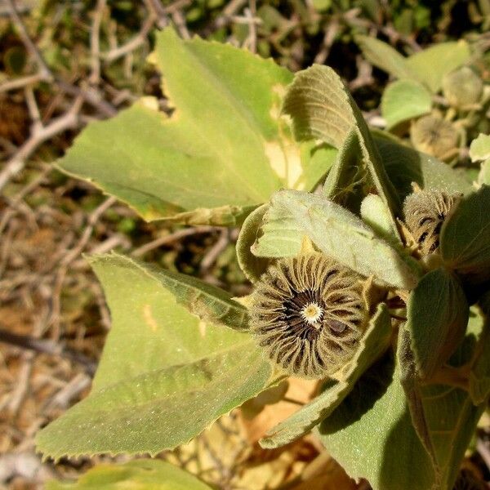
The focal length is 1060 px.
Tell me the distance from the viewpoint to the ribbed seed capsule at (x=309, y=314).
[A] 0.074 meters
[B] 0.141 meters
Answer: [B] 0.141 meters
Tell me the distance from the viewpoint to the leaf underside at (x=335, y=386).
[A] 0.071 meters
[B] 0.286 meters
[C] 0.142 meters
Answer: [C] 0.142 meters
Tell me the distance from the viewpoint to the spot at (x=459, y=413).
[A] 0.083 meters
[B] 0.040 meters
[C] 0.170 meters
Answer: [C] 0.170 meters
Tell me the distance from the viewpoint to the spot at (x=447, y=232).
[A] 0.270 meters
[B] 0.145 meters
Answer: [B] 0.145 meters
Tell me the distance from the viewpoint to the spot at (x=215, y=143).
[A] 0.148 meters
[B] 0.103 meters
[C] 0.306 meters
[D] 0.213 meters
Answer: [D] 0.213 meters
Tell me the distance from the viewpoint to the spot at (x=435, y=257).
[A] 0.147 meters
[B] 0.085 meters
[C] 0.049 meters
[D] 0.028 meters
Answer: [A] 0.147 meters
